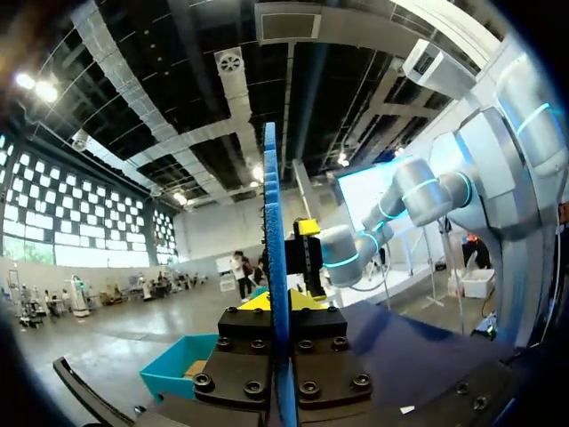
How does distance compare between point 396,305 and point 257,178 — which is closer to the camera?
point 396,305

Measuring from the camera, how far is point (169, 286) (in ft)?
23.55

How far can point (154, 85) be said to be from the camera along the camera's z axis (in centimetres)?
264.3

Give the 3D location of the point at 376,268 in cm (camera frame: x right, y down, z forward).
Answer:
(214.5, 114.9, 382.7)

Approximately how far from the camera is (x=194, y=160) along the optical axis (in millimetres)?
5585

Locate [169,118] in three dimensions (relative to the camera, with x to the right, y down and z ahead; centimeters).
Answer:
(-295.1, -258.1, 374.2)

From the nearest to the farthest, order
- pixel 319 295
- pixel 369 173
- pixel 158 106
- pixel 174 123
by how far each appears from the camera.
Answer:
pixel 319 295
pixel 369 173
pixel 158 106
pixel 174 123

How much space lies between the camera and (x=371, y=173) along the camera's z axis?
1959 mm

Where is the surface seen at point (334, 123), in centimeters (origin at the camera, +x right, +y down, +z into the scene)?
(164.6, -300.6, 527.5)

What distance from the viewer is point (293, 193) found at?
26.918ft

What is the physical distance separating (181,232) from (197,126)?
5.62 metres

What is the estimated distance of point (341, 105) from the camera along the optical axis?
445.7 cm

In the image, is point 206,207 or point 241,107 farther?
point 206,207

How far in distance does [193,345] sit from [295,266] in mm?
685

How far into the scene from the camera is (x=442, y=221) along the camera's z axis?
221.1 centimetres

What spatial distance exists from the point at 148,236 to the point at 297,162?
25.124ft

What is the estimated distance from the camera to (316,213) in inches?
273.94

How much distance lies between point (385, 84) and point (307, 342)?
5.55 m

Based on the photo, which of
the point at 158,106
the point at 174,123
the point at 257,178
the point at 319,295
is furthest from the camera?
the point at 257,178

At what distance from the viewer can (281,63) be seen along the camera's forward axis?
3.02 meters

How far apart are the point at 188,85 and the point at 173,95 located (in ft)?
1.53

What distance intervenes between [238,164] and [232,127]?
230.5cm

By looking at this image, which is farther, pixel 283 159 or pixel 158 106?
pixel 283 159
